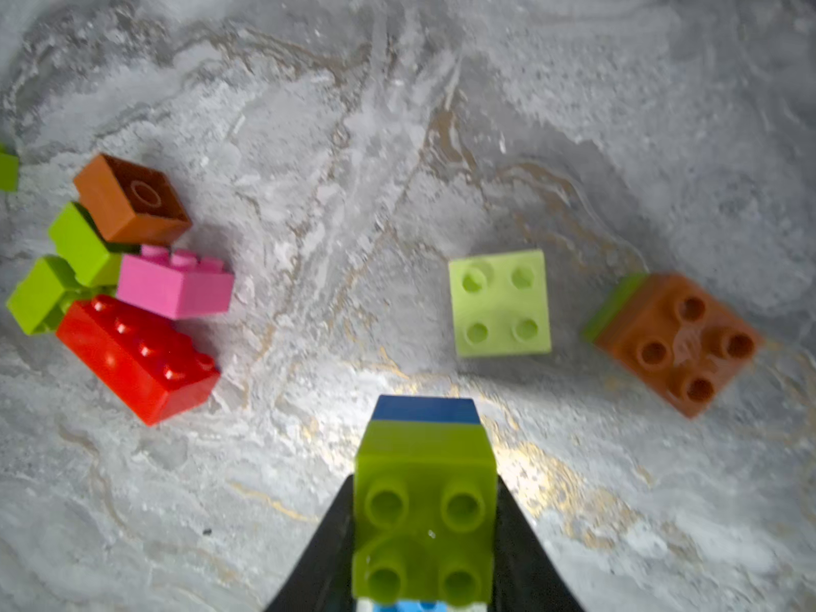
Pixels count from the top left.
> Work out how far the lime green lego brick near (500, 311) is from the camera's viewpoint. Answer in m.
0.115 metres.
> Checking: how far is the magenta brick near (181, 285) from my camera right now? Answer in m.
0.146 metres.
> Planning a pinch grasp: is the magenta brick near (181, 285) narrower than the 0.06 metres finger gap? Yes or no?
Yes.
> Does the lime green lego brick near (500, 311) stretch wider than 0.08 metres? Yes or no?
No.
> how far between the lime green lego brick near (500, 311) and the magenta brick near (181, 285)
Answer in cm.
13.3 centimetres.
